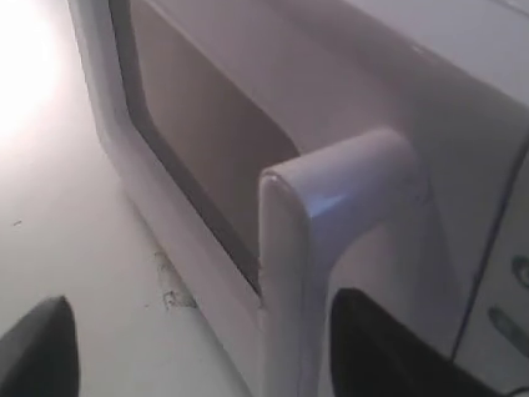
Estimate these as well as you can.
Does the end effector need a leftward or rightward shift to align with the handle? Answer: right
how far to the microwave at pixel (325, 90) from gripper tips in each direction Answer: 3.4 centimeters to the right, 3.8 centimeters up and 4.8 centimeters forward
The handle: does the gripper go up or down in its camera picture to point straight at it? Answer: up
How far into the scene is the handle, counting from the camera? Answer: 12.4 centimeters
